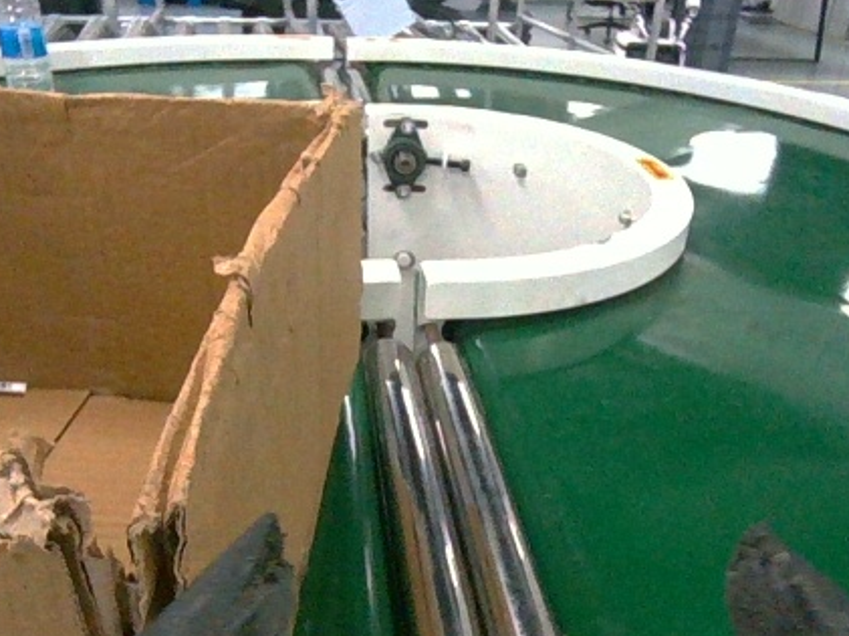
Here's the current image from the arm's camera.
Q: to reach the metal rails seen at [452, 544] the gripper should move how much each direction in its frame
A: 0.2 centimetres left, 22.8 centimetres down, 24.4 centimetres forward
